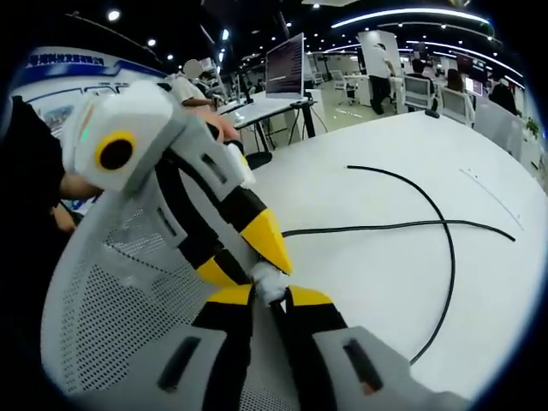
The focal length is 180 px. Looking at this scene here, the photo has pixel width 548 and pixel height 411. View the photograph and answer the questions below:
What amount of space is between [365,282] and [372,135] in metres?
0.521

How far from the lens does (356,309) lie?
0.608 feet

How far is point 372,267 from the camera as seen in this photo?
22.0 centimetres

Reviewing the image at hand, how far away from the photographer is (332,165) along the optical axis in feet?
1.445

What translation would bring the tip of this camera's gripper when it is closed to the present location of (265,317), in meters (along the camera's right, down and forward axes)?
(-0.017, 0.089, 0.090)

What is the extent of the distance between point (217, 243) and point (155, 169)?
0.241ft

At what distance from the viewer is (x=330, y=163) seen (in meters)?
0.450

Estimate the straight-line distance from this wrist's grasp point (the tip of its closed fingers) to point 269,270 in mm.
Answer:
22

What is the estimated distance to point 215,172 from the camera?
0.113 metres

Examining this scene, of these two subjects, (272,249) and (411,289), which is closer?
(272,249)

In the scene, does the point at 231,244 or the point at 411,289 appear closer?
the point at 411,289

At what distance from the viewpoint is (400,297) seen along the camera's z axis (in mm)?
173

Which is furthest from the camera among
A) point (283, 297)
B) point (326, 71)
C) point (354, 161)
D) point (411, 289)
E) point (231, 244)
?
point (326, 71)

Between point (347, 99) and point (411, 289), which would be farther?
point (347, 99)

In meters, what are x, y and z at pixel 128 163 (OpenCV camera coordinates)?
(-0.087, -0.027, 0.079)

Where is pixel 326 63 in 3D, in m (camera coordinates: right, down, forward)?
(1.576, -4.376, 4.028)

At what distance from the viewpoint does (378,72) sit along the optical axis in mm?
2250

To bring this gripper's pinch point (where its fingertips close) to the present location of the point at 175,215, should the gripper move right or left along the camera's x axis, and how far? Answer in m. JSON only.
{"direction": "left", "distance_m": 0.076}

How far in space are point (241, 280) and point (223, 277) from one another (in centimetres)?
1.4

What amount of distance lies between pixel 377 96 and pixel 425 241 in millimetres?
3553

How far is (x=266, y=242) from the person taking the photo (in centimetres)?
11.4

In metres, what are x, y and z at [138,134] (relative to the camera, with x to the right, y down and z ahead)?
(-0.075, -0.040, 0.073)

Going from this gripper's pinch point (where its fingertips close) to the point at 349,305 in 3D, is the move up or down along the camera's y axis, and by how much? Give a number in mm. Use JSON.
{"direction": "down", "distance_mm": 63}

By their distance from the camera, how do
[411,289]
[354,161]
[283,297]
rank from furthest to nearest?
[354,161] → [411,289] → [283,297]

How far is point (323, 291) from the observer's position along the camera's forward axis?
0.720 feet

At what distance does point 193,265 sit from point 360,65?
5.541 m

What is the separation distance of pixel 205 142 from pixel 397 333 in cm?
27.8
